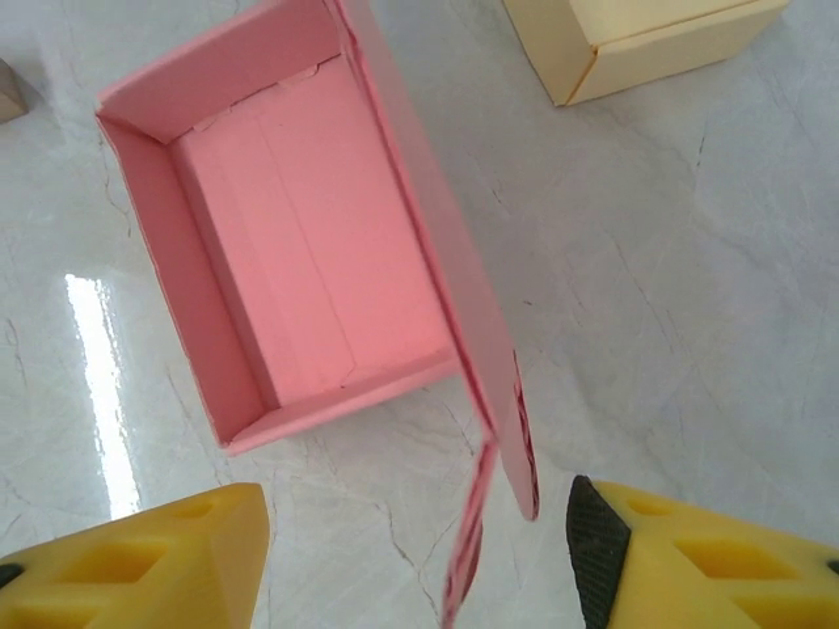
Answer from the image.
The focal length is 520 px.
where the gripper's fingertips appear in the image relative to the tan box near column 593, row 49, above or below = below
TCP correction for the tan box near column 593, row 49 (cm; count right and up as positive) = 7.9, 7.9
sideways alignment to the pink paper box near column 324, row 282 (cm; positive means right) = -4.2
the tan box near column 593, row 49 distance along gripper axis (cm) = 19.3
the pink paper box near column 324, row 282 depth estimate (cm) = 23.0
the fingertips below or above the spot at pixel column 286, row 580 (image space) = above
